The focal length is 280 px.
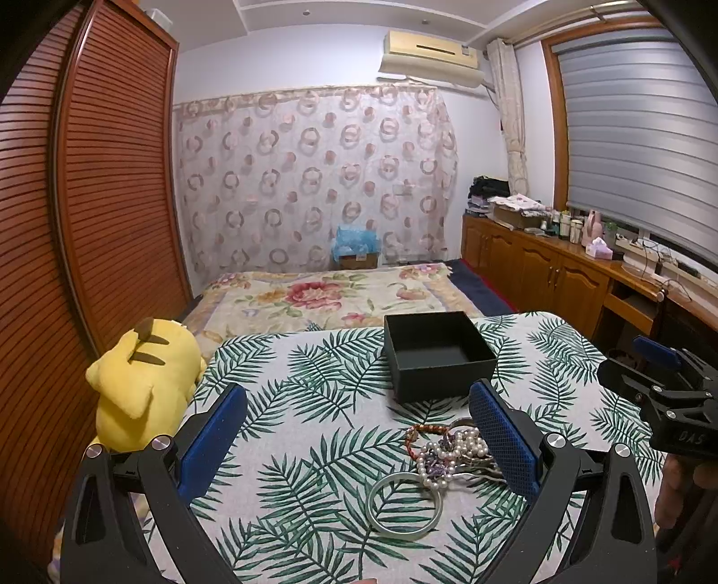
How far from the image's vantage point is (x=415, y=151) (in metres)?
1.96

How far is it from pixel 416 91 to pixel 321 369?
2345 mm

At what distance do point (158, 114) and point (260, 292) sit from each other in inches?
40.94

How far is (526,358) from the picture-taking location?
0.38 metres

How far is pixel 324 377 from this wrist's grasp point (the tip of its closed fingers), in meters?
0.26

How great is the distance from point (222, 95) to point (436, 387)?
7.971 feet

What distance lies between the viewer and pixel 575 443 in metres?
0.22

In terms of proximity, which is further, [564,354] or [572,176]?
[572,176]

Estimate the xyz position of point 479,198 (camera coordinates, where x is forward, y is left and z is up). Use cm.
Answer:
(205.2, -101.8, 90.4)

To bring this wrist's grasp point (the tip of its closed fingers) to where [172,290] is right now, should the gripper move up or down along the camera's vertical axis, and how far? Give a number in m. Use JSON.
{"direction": "up", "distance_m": 0.104}

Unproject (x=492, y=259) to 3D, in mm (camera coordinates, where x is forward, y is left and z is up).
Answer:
(1920, -1025, 352)

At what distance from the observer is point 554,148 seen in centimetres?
142.7

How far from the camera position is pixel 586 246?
3.669 ft

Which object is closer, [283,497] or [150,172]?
[283,497]

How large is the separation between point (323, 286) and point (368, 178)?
1155mm

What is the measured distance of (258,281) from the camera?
1405mm

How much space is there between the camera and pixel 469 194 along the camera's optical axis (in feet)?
7.14

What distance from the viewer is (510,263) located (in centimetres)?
171.1

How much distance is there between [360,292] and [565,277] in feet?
3.79

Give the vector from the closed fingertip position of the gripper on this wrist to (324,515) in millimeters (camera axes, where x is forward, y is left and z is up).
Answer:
(66, 31, -154)

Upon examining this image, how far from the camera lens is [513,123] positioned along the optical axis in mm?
1622

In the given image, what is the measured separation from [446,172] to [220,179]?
6.068 ft

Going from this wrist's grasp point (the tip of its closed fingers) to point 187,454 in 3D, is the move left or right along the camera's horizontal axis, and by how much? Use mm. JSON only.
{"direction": "left", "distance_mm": 50}

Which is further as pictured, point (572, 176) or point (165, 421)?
point (572, 176)

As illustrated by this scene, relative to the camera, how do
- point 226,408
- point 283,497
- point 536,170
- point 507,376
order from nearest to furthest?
1. point 226,408
2. point 283,497
3. point 507,376
4. point 536,170

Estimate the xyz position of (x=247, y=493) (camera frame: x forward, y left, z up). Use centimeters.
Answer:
(21.1, 10.9, -18.4)

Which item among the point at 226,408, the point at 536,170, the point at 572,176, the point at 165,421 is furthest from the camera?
the point at 536,170
